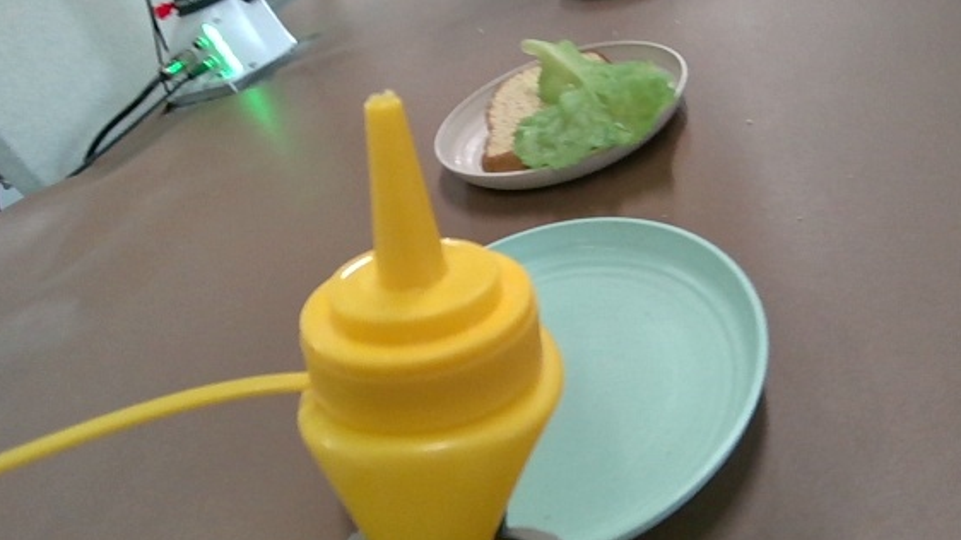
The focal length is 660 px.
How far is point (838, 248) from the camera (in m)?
0.319
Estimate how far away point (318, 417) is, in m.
0.095
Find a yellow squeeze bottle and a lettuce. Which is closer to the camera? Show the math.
Yellow squeeze bottle: at (435, 369), depth ≈ 8.8 cm
Lettuce: at (599, 105), depth ≈ 43.6 cm
Depths: 8.8 < 43.6
Answer: yellow squeeze bottle
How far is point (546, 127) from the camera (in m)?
0.446
